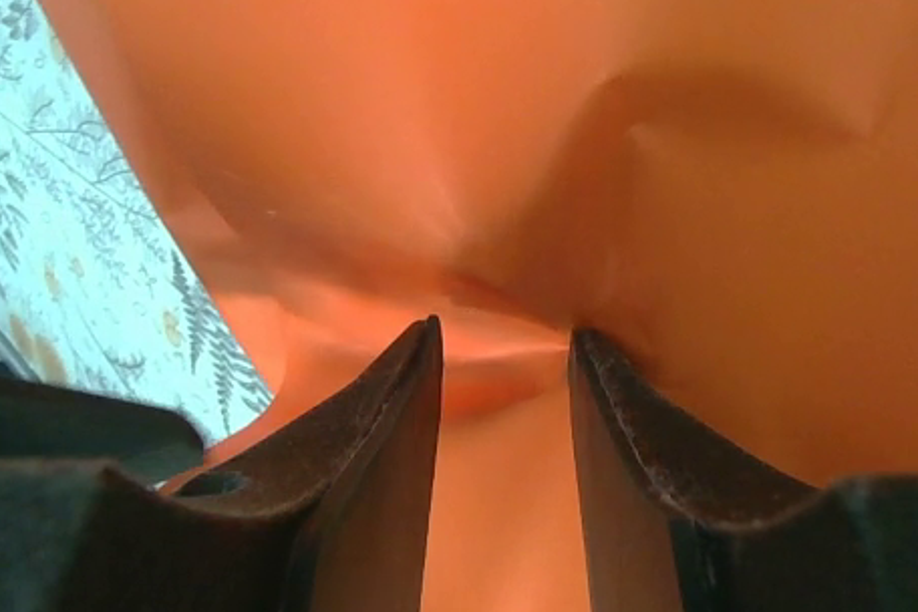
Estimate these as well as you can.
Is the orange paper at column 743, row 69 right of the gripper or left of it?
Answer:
Right.
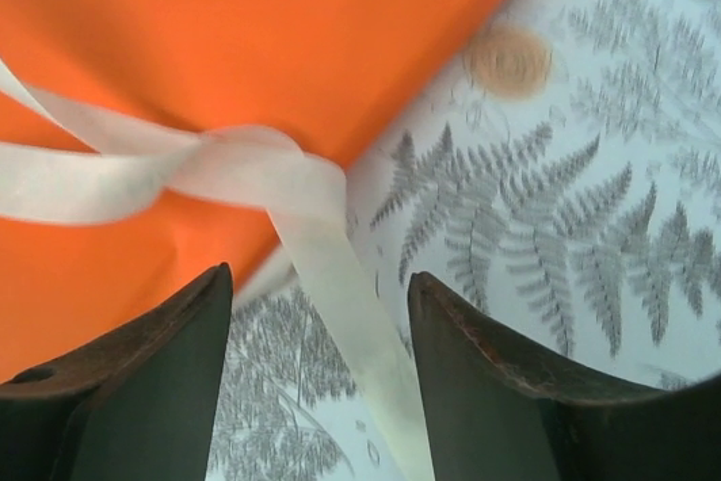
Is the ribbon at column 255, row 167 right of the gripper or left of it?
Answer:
Left.
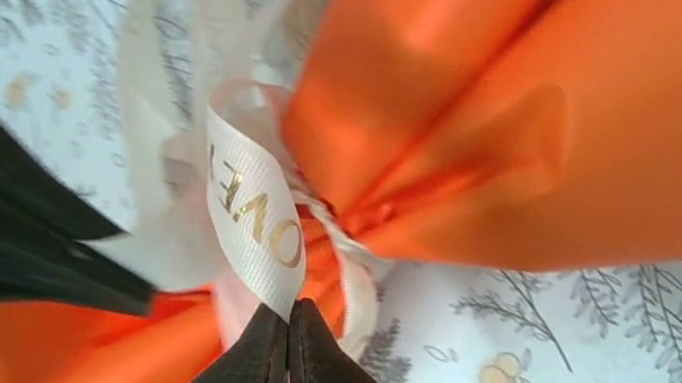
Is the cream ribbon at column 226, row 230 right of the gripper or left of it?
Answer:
Left.
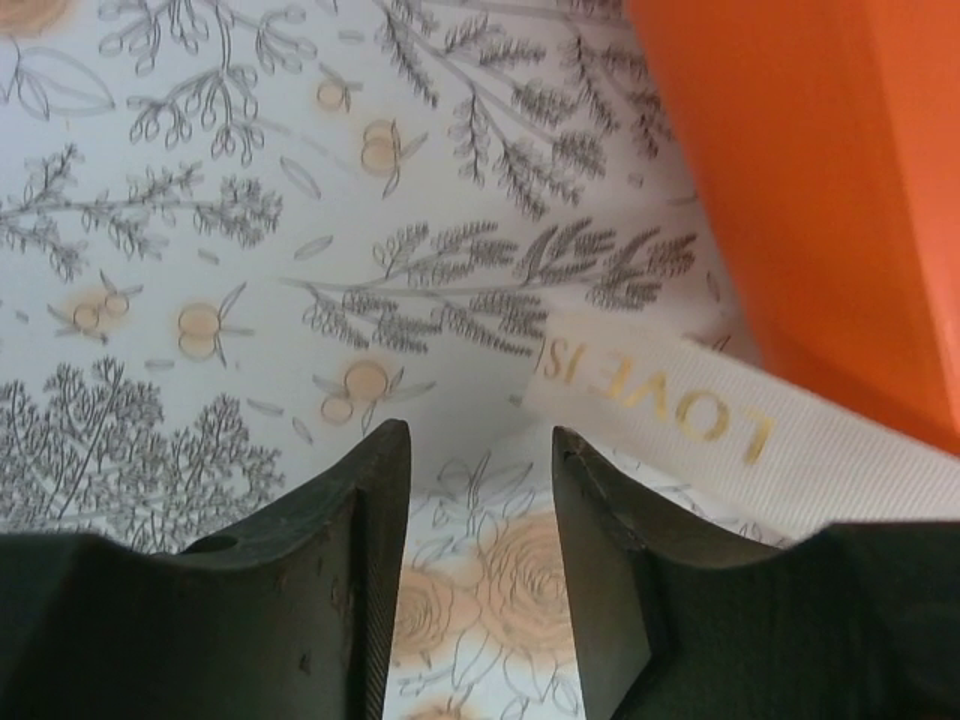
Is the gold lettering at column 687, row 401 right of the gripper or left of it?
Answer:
Right.
